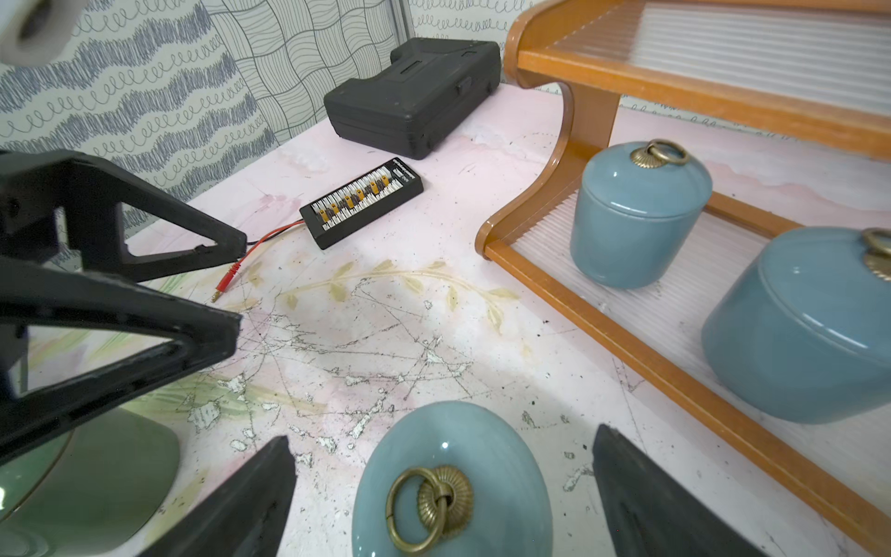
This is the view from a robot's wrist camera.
Question: How much left-right adjustment before the fingers are lined up with the pale blue tea canister @ (453, 492)?
Answer: right: 4 millimeters

Question: camera image wise should i go up or down to be aiming at the pale blue tea canister @ (453, 492)
Answer: down

Question: What forward distance along the gripper's axis separates the fingertips from the pale blue tea canister @ (453, 492)?
Answer: 8 millimeters

